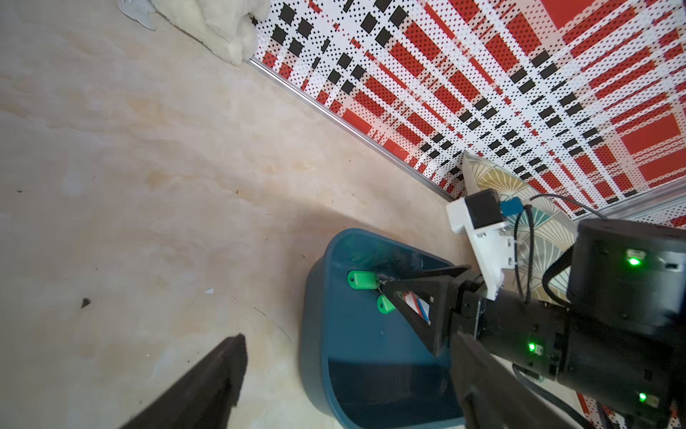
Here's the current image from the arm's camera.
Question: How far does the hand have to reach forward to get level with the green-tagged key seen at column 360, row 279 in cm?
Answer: 17.3

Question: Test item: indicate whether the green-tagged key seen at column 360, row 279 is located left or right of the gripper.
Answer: right

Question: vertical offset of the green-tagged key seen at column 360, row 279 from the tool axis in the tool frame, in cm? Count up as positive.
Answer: -12.0

